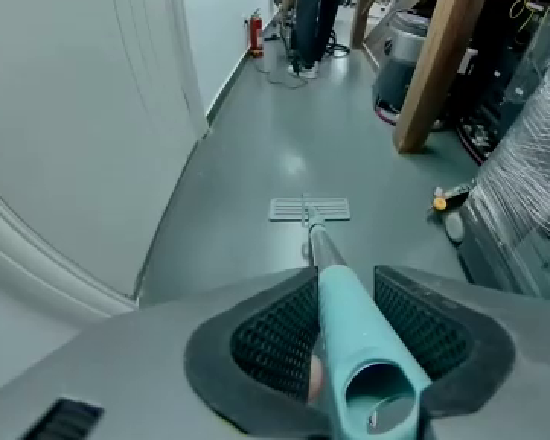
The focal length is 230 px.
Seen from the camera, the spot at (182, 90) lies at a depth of 4.1 feet.
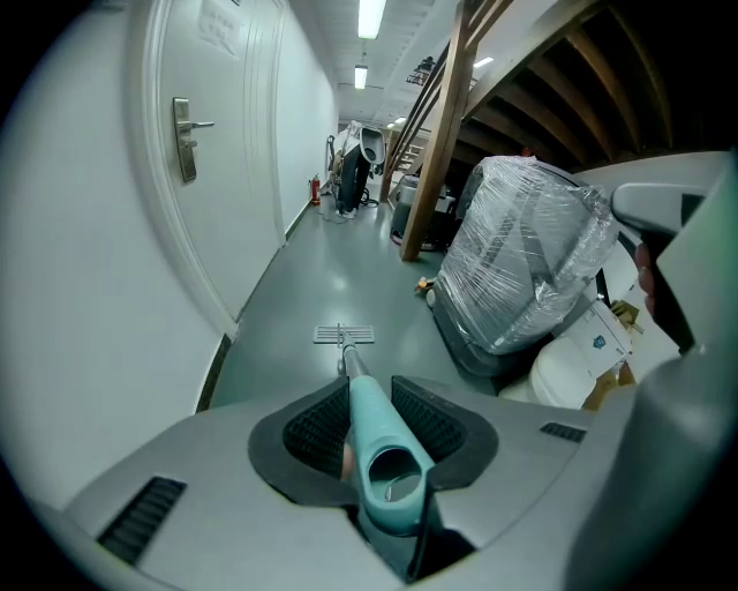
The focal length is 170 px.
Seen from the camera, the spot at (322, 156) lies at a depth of 10.5 feet.
